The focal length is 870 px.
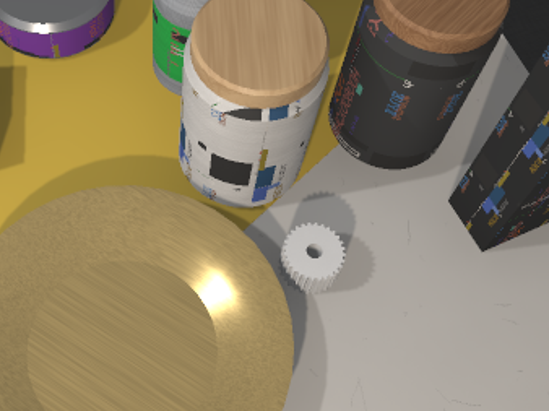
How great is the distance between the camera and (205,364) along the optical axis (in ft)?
1.567

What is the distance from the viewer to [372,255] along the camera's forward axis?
52.5cm

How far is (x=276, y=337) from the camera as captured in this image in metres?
0.474

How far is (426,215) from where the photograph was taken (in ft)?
1.780

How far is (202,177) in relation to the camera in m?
0.506

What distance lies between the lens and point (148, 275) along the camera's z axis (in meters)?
0.497

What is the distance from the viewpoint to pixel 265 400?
459mm

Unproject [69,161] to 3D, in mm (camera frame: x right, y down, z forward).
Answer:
(-127, -27, 528)

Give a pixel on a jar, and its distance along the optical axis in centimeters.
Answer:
[250,93], 42.2 centimeters

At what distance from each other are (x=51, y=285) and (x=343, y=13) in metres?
0.278

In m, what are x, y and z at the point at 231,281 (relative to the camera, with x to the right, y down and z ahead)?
(-0.024, 0.043, 0.493)

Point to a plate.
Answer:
(119, 354)

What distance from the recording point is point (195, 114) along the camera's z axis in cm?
45.8
